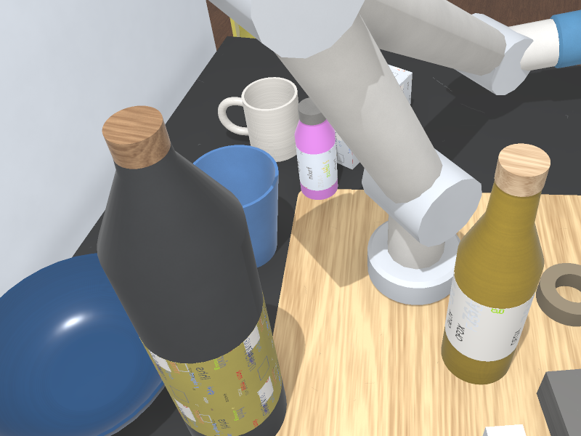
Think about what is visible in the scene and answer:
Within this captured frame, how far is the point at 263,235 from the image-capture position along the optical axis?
23.07 inches

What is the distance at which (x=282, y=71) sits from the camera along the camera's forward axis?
86.4 cm

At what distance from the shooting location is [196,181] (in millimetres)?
319

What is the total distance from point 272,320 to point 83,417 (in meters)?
0.189

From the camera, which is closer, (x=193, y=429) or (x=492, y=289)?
(x=492, y=289)

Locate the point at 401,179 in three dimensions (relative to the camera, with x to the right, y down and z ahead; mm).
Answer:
(84, -29, 453)

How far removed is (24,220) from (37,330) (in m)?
0.121

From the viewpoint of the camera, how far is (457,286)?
447mm

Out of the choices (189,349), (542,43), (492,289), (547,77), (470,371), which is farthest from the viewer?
(547,77)

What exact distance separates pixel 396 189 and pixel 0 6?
397 mm

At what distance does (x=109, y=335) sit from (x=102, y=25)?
1.179ft

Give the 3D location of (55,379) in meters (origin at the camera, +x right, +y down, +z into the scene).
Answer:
(-0.217, 0.149, 0.551)

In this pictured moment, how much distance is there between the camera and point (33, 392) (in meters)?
0.542

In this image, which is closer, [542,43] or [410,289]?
[410,289]

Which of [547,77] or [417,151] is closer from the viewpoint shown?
[417,151]

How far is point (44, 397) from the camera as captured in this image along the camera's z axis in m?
0.539

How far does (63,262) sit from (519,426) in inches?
16.96

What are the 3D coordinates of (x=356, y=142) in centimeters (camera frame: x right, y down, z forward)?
(4.6, -5.2, 41.3)

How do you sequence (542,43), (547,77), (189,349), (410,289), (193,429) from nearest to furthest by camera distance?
(189,349), (193,429), (410,289), (542,43), (547,77)

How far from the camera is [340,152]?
0.702 meters

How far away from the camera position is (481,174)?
682mm

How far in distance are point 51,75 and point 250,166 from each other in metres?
0.232

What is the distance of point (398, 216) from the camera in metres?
0.500
